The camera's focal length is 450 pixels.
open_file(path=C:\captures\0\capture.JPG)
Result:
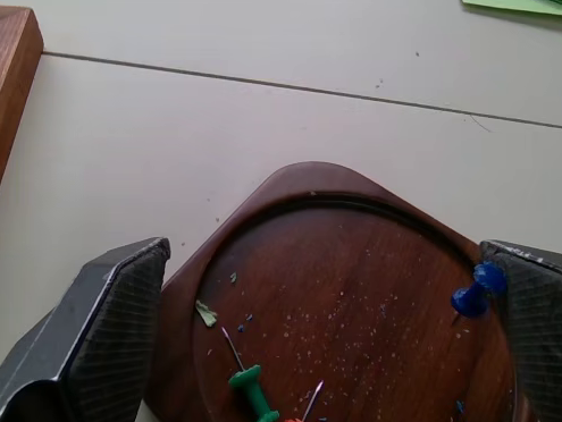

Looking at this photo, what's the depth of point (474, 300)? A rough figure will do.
Maybe 0.11 meters.
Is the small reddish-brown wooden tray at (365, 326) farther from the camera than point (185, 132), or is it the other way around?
Point (185, 132) is more distant.
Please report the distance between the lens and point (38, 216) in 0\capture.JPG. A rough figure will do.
Its depth is about 0.12 meters.
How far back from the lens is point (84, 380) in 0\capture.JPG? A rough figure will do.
That's 0.06 meters.
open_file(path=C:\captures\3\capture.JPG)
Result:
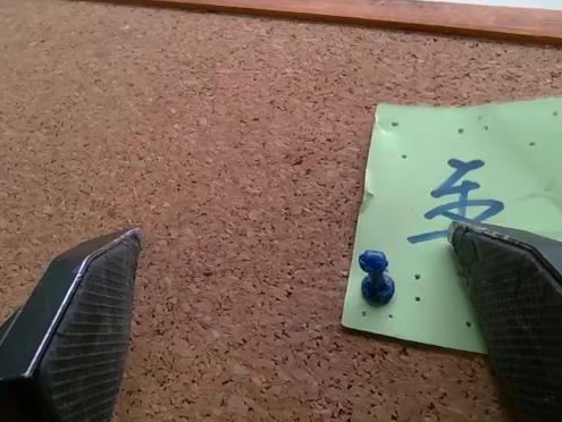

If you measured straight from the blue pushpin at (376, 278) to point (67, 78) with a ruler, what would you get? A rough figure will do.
Around 0.14 meters.
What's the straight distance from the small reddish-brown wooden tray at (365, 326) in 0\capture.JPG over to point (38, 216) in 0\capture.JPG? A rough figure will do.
Somewhere around 0.10 meters.
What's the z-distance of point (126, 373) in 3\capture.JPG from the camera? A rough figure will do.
Roughly 0.10 meters from the viewpoint.
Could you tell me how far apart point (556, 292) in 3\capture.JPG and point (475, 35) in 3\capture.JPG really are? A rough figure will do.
About 0.12 meters apart.
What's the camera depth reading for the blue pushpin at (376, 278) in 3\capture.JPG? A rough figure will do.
Around 0.10 meters.
